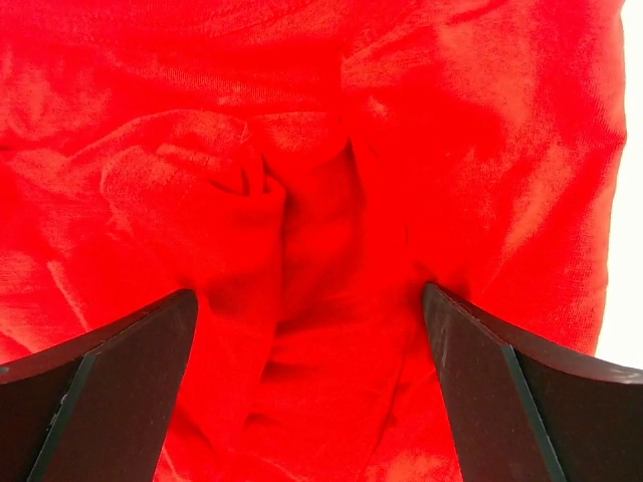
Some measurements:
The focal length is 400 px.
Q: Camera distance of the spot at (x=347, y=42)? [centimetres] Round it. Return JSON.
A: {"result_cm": 13}
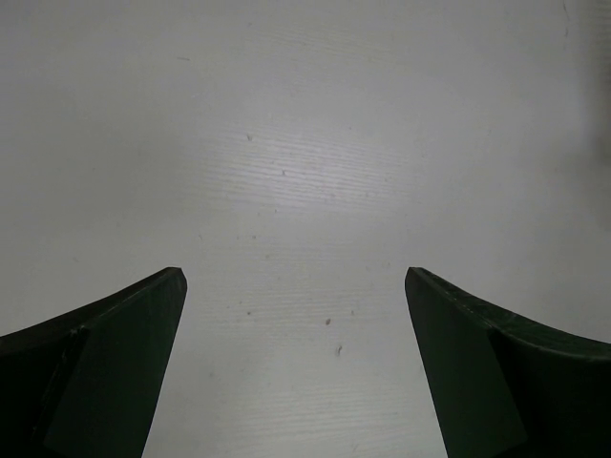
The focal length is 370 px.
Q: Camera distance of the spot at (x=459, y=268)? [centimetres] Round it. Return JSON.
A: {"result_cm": 38}
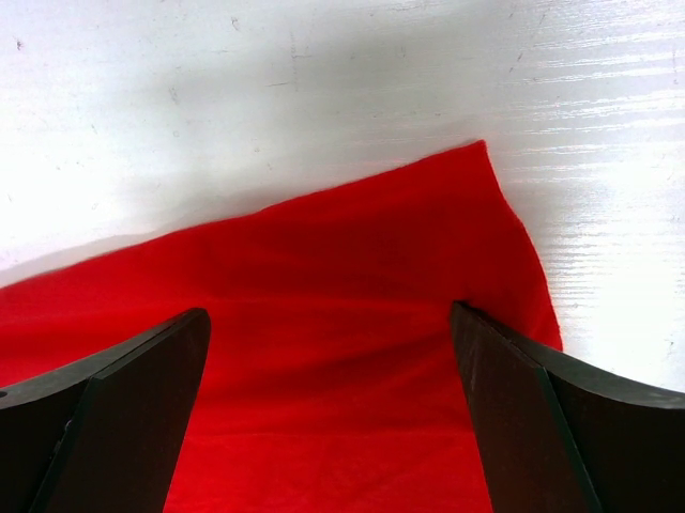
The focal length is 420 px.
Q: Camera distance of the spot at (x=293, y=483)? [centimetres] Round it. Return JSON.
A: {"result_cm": 22}
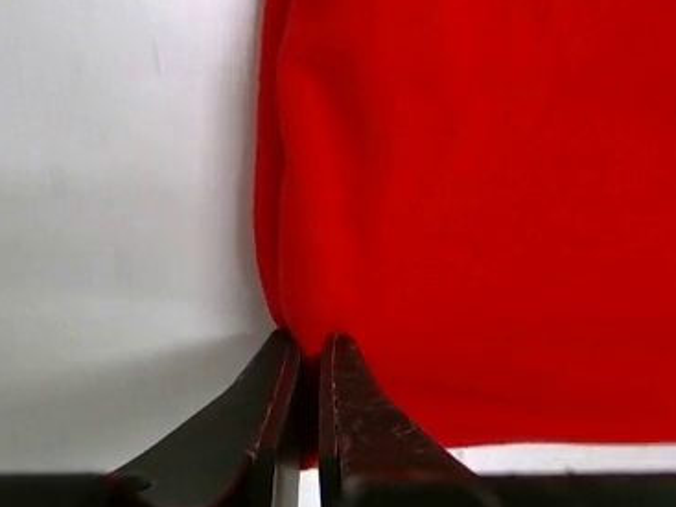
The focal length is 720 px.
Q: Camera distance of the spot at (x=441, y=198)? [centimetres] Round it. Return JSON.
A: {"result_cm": 15}
